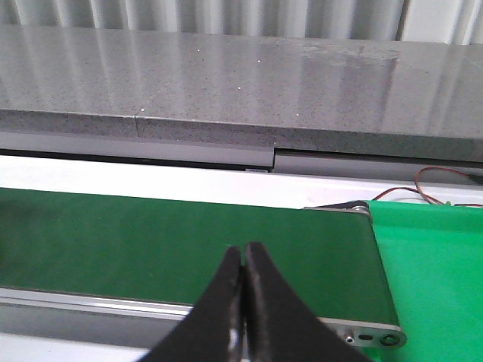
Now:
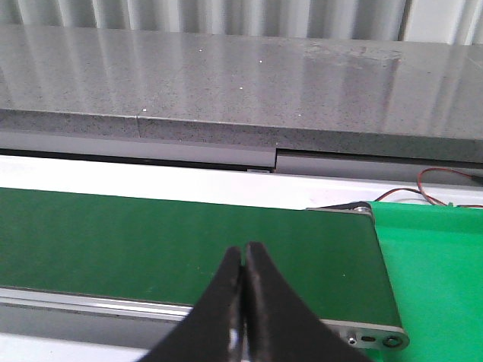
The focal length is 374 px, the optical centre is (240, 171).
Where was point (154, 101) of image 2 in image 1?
[152, 101]
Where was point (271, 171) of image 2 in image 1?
[270, 171]
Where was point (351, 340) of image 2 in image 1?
[349, 338]
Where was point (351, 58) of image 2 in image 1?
[349, 58]
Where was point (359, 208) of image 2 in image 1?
[357, 207]
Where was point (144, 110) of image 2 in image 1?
[142, 110]
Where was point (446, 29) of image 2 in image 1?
[444, 29]
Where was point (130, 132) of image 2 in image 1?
[128, 132]
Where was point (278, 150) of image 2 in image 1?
[275, 149]
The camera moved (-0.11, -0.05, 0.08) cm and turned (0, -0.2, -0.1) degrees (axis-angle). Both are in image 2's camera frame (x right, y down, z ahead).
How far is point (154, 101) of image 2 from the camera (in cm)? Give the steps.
In image 1: (152, 101)
Lens distortion: small
With the camera's turn undone = (152, 101) rotated by (0, 0.2, 0.1) degrees = (153, 101)
Shift in x = 153 − 154 = -1 px, too small to triangulate
Depth by eye ≈ 65.9 cm
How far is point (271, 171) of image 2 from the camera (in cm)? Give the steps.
In image 1: (270, 171)
Lens distortion: small
With the camera's turn undone = (270, 171) rotated by (0, 0.2, 0.1) degrees = (271, 171)
Shift in x = 271 − 271 = 0 px, too small to triangulate
Depth by eye ≈ 64.4 cm
